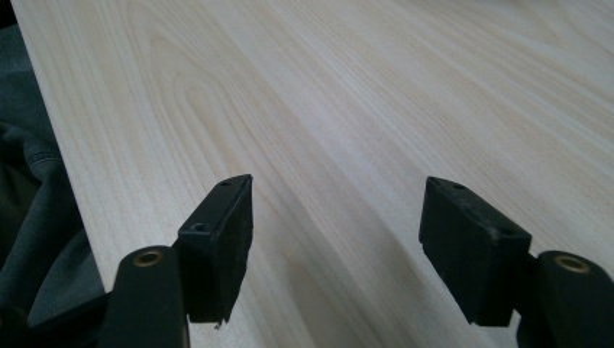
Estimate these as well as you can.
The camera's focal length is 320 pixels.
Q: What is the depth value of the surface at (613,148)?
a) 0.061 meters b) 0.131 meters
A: b
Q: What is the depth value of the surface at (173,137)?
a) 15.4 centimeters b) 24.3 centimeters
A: a
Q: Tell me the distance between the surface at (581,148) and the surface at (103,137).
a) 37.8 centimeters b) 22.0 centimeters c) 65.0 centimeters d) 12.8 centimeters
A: b
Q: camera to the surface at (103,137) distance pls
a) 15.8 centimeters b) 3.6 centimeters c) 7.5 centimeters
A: a
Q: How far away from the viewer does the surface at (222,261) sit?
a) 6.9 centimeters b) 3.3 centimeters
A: a
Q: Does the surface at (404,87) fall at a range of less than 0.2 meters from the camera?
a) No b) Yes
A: b
